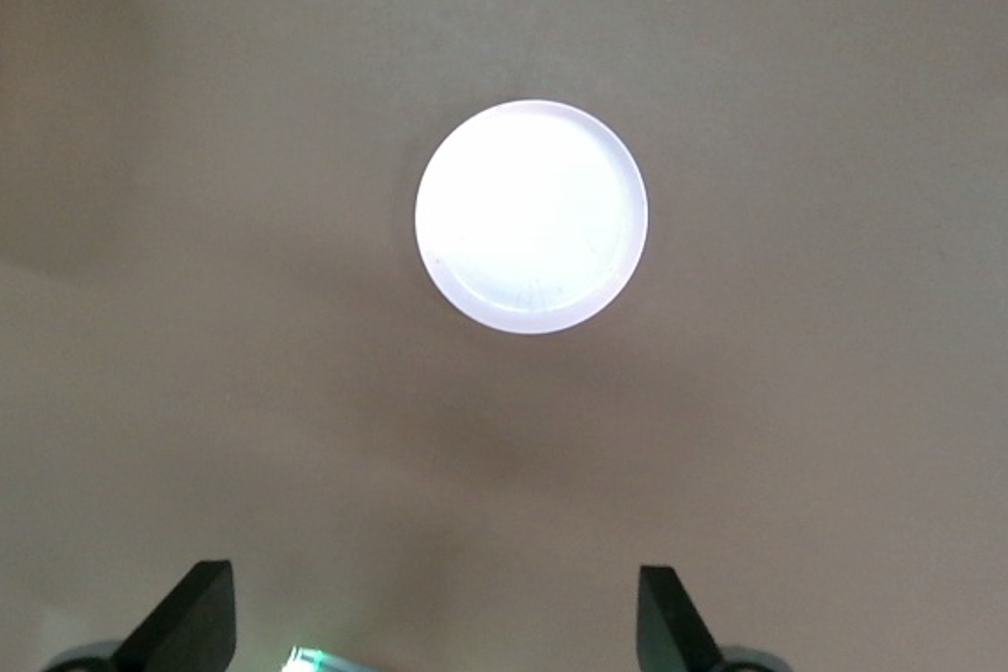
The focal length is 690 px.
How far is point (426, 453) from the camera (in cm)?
62.1
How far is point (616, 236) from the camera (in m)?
0.563
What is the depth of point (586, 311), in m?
0.570
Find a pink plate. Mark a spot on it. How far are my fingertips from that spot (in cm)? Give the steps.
Where the fingertips would meet: pixel (443, 582), depth ≈ 16.4 cm
Pink plate: pixel (529, 215), depth ≈ 56.1 cm
Ahead = object depth - fingertip depth = 56.1 - 16.4 = 39.7 cm
Right of the fingertips ≈ 4.4 cm
Down from the fingertips ≈ -15.5 cm
Straight-line distance = √(ahead² + right² + down²) = √(39.7² + 4.4² + (-15.5)²) = 42.8 cm
